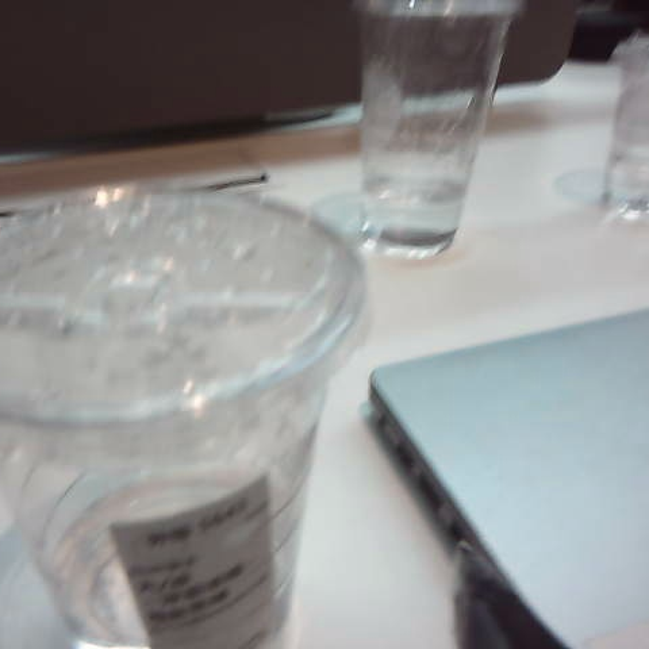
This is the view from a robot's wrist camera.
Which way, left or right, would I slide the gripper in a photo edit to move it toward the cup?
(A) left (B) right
(B)
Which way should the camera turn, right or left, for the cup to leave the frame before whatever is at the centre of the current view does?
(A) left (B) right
(A)
